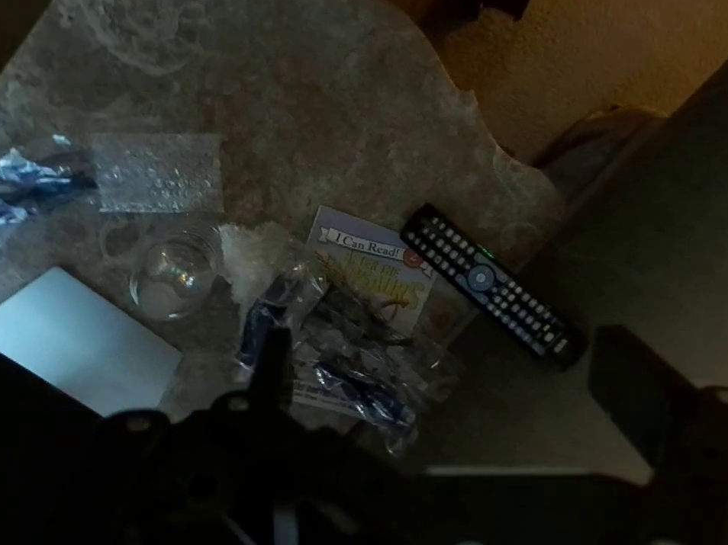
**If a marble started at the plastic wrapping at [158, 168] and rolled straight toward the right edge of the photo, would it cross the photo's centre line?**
yes

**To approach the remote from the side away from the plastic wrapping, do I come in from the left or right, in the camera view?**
right

